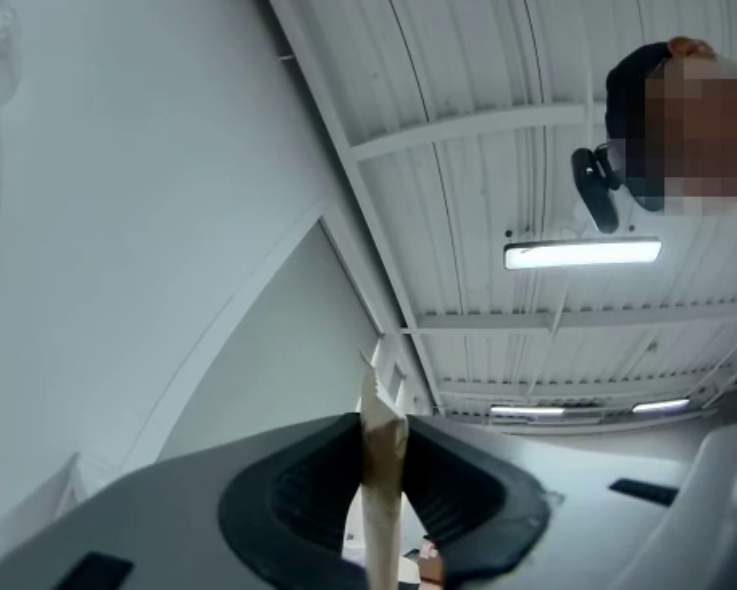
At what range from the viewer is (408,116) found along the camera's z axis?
1.314 meters

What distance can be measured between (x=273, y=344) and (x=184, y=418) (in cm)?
58.3

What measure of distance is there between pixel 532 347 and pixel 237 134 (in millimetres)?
3393

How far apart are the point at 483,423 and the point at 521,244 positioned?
14.086 feet

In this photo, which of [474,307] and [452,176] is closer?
[452,176]

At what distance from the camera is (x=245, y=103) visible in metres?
0.893

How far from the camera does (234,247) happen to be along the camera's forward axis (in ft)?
2.987

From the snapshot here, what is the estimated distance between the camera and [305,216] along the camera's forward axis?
131.3 centimetres

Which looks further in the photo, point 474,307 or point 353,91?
point 474,307

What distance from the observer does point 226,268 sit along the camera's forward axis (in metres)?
0.878

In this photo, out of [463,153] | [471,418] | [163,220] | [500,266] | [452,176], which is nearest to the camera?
[163,220]

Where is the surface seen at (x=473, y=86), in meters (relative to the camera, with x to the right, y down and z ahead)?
(0.589, -1.205, 1.068)

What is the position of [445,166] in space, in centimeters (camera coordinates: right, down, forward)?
(52.0, -87.6, 149.3)

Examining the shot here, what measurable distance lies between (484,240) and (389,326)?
1.254 meters

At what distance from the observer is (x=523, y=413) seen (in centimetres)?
344.0

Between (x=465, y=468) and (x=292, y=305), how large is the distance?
1.455m

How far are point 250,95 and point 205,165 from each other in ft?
1.574

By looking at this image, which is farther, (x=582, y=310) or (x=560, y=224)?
(x=582, y=310)

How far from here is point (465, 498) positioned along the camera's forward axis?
62 mm

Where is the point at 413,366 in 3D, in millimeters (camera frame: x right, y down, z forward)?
(617, 989, 3220)

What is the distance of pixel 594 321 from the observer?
1.886 metres

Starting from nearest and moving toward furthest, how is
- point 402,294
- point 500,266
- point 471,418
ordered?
1. point 500,266
2. point 402,294
3. point 471,418

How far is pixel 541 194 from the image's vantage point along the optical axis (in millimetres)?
1392
